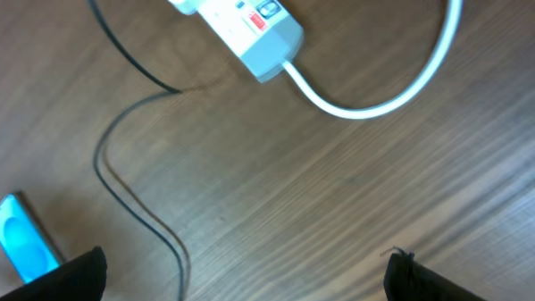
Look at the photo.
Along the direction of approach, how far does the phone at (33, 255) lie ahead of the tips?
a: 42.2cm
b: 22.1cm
b: 22.1cm

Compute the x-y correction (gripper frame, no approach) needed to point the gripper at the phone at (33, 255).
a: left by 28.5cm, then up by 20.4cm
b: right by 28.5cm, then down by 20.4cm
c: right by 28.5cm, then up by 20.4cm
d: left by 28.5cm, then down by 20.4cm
d: left by 28.5cm, then down by 20.4cm

